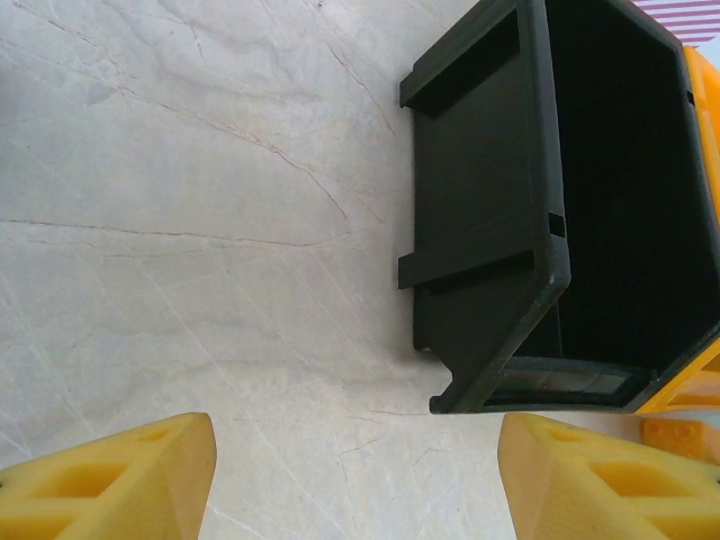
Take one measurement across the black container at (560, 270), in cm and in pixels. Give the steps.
Physical span ≈ 12.9 cm
Edge pixels: (415, 206), (712, 206)
Span in the image = 712 - 415 = 297 px
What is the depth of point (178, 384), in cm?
14.1
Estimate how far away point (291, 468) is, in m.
0.15
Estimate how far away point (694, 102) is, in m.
0.21
